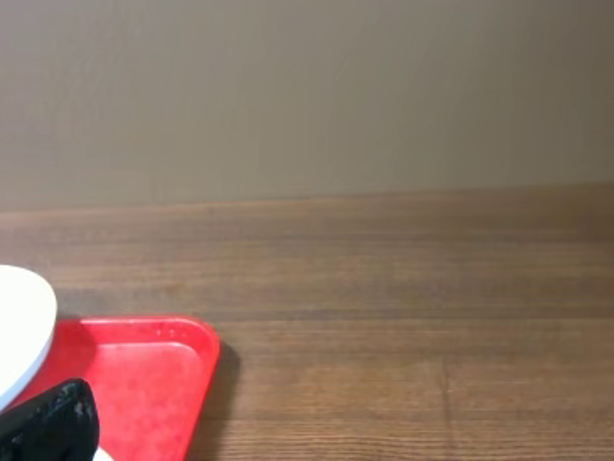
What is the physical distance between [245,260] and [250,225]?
2.84 inches

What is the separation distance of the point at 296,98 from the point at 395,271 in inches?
8.81

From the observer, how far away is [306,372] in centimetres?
37.5

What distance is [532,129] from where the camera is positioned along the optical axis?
0.577 metres

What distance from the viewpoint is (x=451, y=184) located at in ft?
2.020

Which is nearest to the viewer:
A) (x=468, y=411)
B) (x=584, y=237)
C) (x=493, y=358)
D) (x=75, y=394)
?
(x=75, y=394)

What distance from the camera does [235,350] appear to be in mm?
405

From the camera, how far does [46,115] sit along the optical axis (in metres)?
0.615

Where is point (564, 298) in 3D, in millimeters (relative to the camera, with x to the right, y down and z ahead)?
(204, 54, 418)

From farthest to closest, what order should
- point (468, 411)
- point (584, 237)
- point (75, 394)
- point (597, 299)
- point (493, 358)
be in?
point (584, 237)
point (597, 299)
point (493, 358)
point (468, 411)
point (75, 394)

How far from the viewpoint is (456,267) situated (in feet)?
1.550

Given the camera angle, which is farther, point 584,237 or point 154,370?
point 584,237

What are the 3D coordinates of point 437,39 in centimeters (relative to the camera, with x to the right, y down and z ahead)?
(13.4, -19.5, 54.0)

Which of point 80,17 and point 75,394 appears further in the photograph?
point 80,17

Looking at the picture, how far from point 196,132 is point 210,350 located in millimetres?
299

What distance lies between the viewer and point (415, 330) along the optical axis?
0.403 m

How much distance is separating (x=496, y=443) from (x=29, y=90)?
567 mm

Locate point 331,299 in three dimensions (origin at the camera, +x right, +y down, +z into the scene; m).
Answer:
(0.021, 0.056, 0.449)

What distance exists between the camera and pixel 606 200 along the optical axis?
22.03 inches

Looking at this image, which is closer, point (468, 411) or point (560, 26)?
point (468, 411)

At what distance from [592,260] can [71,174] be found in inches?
21.98

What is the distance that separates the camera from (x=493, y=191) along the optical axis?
1.985ft

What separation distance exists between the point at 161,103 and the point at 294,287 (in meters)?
0.268
